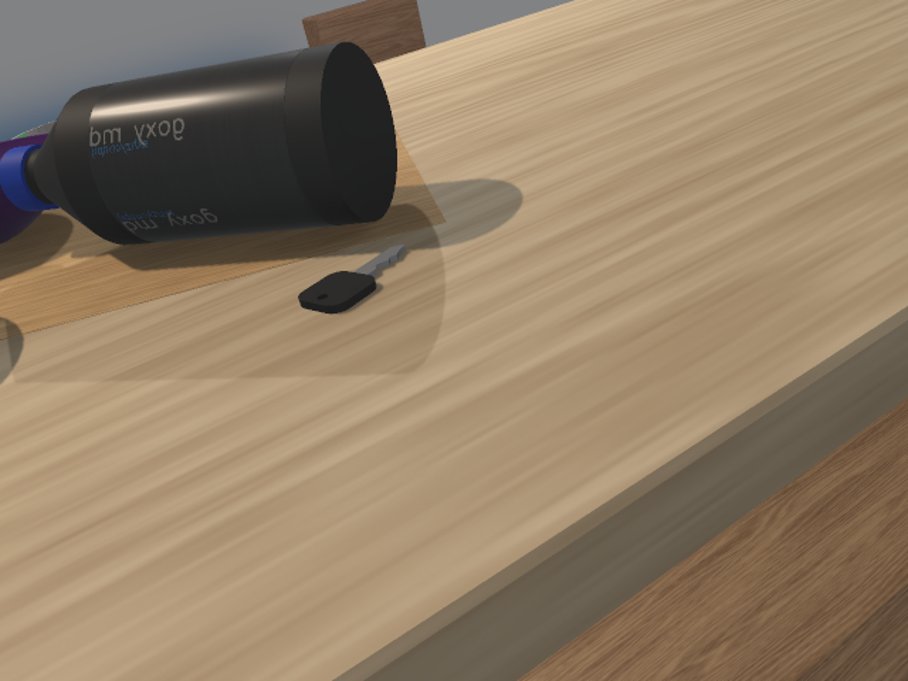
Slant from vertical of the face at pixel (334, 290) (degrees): 89 deg
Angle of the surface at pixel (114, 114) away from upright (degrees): 50 deg
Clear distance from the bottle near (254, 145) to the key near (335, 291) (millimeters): 23 mm
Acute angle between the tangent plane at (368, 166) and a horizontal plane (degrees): 90 deg
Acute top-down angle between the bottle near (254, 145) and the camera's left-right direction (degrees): 15 deg
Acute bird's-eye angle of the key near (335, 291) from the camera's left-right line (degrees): 52 deg
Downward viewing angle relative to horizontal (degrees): 30 deg
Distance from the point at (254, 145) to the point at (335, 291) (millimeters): 69 mm
